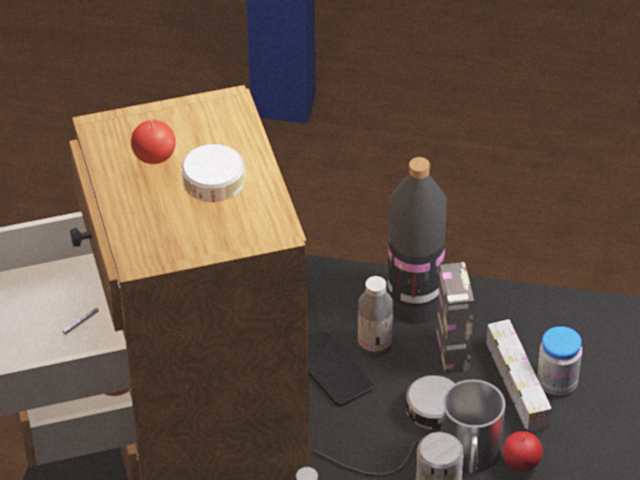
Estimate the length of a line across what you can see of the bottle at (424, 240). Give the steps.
Physical size: about 8.5 cm
Edges: (389, 239), (444, 241)
Size in pixels = sqrt((444 - 389)^2 + (241 - 239)^2) = 55 px
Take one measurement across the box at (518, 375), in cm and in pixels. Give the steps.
Physical size: about 5.0 cm
Edges: (504, 382), (532, 369)
Size in pixels = sqrt((532 - 504)^2 + (382 - 369)^2) = 31 px
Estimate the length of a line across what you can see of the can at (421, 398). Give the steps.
Physical size: about 5.9 cm
Edges: (406, 394), (442, 405)
Size in pixels = sqrt((442 - 406)^2 + (405 - 394)^2) = 38 px
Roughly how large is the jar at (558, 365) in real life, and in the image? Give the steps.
Physical size: about 10.7 cm
Edges: (556, 394), (563, 327)
Size in pixels = sqrt((563 - 556)^2 + (394 - 327)^2) = 67 px
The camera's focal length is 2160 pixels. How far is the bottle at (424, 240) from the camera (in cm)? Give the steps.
Distance = focal length * physical size / size in pixels = 2160 * 8.5 / 55 = 333.8 cm
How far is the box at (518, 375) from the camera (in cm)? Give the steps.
Distance = focal length * physical size / size in pixels = 2160 * 5.0 / 31 = 348.4 cm
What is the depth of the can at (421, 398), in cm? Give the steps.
Distance = focal length * physical size / size in pixels = 2160 * 5.9 / 38 = 335.4 cm
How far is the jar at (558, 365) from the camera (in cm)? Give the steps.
Distance = focal length * physical size / size in pixels = 2160 * 10.7 / 67 = 345.0 cm
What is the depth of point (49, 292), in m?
3.152
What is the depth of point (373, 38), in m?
5.238
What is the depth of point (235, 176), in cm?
292.3
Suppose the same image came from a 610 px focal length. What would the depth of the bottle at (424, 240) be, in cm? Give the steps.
Distance = focal length * physical size / size in pixels = 610 * 8.5 / 55 = 94.3 cm
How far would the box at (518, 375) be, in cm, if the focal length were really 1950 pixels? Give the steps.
Distance = focal length * physical size / size in pixels = 1950 * 5.0 / 31 = 314.5 cm
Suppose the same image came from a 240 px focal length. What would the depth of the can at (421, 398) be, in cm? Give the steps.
Distance = focal length * physical size / size in pixels = 240 * 5.9 / 38 = 37.3 cm
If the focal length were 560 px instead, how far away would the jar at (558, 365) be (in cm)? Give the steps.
Distance = focal length * physical size / size in pixels = 560 * 10.7 / 67 = 89.4 cm
